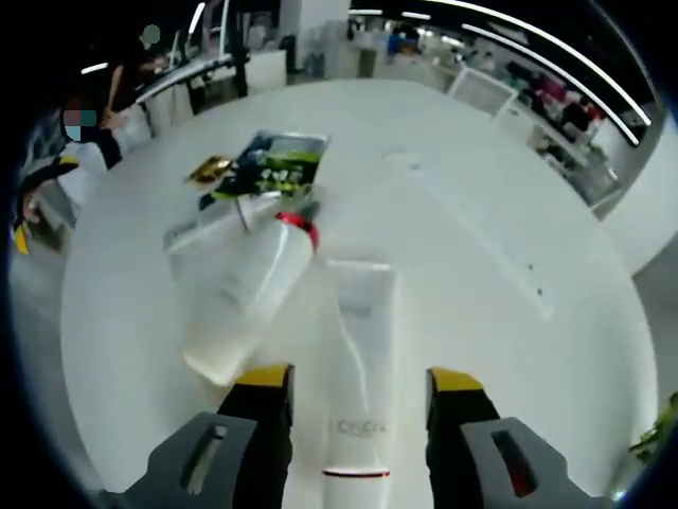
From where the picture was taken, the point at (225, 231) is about 17cm away.
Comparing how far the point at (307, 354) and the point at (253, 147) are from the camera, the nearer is the point at (307, 354).
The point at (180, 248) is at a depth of 15cm.
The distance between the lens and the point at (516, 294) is 19cm.
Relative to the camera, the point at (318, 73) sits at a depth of 269cm.
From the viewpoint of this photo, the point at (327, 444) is 12cm away.
